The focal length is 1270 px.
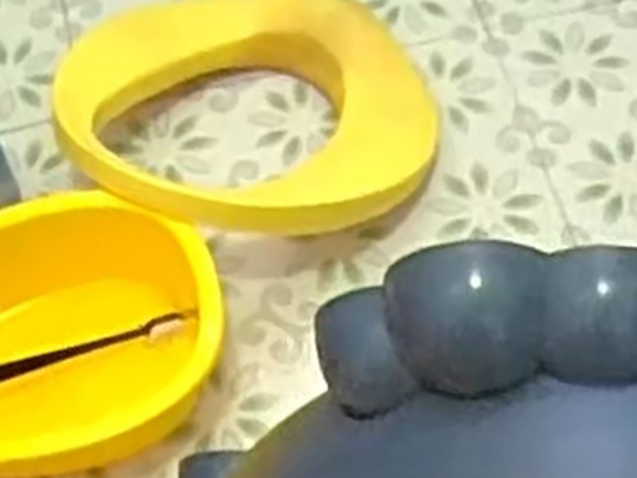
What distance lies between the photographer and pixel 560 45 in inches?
37.11

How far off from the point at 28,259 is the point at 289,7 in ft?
0.86

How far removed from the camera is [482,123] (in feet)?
2.96

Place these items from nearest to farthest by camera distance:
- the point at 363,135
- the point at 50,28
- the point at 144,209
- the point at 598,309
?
the point at 598,309, the point at 144,209, the point at 363,135, the point at 50,28

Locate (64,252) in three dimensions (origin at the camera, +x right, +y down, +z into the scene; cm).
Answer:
(-15.7, 0.9, 78.1)

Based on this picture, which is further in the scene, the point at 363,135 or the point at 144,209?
the point at 363,135

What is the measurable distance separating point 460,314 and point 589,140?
1.764 ft

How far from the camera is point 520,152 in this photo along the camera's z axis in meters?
0.89

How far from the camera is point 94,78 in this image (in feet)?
2.68

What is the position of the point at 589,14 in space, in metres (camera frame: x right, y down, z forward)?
(0.202, -0.168, 0.960)

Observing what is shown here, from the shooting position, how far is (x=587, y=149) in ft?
2.93

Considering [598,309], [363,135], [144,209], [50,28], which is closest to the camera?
[598,309]

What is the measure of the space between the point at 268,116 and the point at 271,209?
12.6 cm

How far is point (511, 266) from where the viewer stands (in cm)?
38.9

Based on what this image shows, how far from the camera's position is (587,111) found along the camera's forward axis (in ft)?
2.99

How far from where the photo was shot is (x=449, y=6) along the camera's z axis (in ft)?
3.16

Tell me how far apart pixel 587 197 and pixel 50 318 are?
362mm

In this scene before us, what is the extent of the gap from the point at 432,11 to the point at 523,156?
144 mm

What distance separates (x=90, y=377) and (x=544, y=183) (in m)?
0.33

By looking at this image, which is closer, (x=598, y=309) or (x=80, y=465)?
(x=598, y=309)

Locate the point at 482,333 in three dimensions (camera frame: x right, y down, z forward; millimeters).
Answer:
(49, 29, 386)

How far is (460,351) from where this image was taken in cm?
38.8
